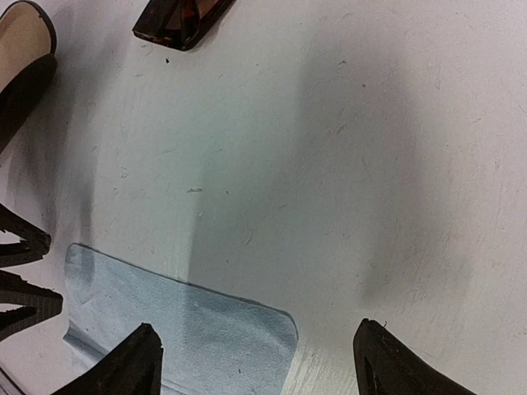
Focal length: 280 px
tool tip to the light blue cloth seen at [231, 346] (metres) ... 0.032
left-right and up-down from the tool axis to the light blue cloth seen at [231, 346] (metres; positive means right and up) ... (-0.012, -0.025)
